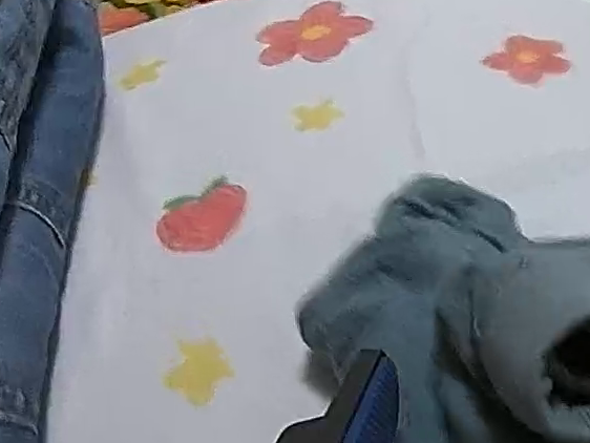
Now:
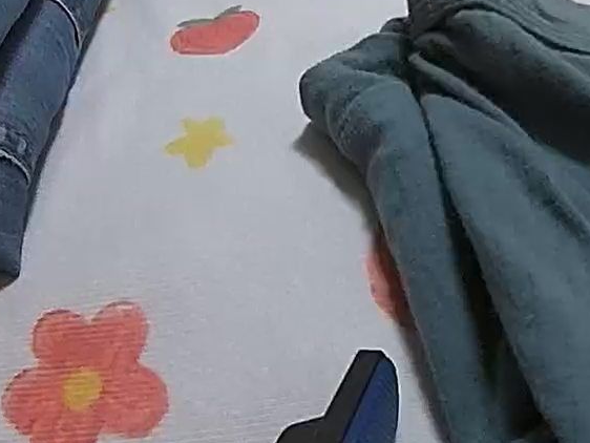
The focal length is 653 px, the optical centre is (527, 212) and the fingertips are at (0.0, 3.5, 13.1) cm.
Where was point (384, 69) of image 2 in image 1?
[384, 279]
